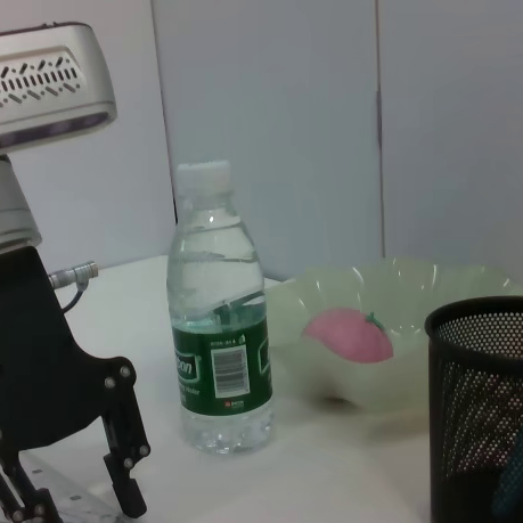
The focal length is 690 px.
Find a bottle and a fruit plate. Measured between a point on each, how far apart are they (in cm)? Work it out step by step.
Bottle: at (215, 284), depth ≈ 39.9 cm
Fruit plate: at (398, 289), depth ≈ 58.6 cm
Difference in the image plane ≈ 15.3 cm
Depth difference = 58.6 - 39.9 = 18.7 cm
Total distance = √(difference in the image plane² + depth difference²) = √(15.3² + 18.7²) = 24.2 cm
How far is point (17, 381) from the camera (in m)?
0.30
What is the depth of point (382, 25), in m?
0.59
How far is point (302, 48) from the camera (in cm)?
68.0
